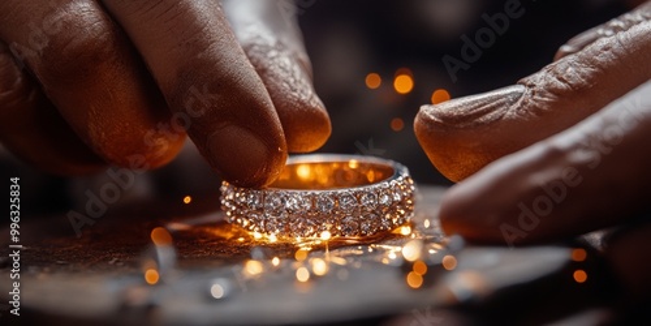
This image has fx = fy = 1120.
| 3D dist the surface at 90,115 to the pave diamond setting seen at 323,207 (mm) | 29 |
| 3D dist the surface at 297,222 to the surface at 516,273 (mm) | 28 |
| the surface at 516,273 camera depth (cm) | 11 |
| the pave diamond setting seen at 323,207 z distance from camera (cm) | 12 |
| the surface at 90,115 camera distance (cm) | 13 |
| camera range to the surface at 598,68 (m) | 0.12 |
